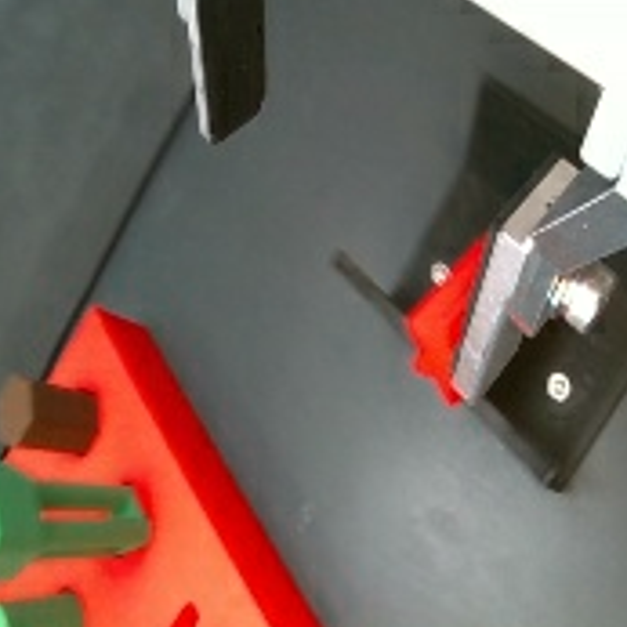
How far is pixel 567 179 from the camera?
105mm

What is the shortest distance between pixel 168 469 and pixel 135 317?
0.428 ft

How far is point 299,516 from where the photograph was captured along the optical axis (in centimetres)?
33.9

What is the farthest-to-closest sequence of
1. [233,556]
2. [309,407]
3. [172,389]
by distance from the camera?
1. [172,389]
2. [309,407]
3. [233,556]

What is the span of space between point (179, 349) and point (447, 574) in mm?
215

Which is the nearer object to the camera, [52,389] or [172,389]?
[52,389]

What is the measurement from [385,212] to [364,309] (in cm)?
4.7

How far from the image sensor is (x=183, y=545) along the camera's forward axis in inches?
12.33

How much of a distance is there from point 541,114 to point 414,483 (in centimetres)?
15.7

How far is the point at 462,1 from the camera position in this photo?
350 millimetres

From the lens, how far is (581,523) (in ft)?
0.890

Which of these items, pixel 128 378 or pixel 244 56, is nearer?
pixel 244 56

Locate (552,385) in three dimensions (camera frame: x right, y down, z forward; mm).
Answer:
(116, 27, 275)

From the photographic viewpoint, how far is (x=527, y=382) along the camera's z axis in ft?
0.942

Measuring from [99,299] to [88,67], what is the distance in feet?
0.431

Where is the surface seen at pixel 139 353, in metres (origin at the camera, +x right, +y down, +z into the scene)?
(-0.119, 0.021, 0.386)

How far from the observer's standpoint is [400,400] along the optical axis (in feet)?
1.060

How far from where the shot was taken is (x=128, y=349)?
377 millimetres

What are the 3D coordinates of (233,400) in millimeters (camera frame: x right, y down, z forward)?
(-53, 44, 375)

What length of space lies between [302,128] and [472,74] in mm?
113

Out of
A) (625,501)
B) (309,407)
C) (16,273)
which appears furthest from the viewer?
(16,273)

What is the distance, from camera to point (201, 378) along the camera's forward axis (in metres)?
0.390
